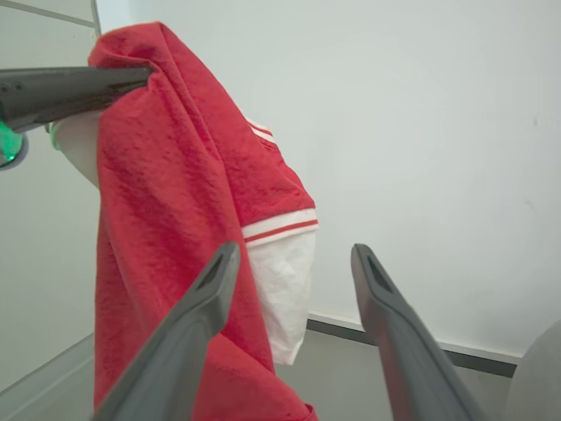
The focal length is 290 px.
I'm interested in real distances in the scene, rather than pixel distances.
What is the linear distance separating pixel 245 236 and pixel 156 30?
143 millimetres

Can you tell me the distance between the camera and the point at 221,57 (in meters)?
0.80

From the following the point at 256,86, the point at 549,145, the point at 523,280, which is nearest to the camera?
the point at 549,145

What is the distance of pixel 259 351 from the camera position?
0.612ft

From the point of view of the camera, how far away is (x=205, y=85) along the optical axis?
0.20 m

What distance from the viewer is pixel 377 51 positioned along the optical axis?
0.61 m

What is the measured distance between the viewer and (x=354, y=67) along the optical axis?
641 mm

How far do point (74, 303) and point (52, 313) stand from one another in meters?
0.05

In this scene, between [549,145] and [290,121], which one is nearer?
[549,145]

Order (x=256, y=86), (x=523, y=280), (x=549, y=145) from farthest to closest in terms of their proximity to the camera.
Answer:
(x=256, y=86), (x=523, y=280), (x=549, y=145)

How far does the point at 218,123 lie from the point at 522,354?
33.19 inches

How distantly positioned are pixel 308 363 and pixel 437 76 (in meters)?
0.76

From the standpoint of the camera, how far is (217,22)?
0.77 metres

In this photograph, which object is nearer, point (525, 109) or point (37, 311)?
point (525, 109)

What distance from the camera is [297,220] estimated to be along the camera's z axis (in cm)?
20.5

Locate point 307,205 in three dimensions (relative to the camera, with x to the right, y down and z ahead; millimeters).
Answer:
(19, -4, 207)

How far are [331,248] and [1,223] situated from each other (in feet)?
2.29

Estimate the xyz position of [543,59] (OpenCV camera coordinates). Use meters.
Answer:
(0.467, -0.272, 0.478)

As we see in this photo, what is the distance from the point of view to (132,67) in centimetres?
19.1

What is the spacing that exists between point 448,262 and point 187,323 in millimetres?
712

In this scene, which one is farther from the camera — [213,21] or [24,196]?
[213,21]

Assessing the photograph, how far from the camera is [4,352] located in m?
0.51

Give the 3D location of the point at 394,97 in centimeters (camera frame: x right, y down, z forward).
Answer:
(24.5, -24.2, 61.6)
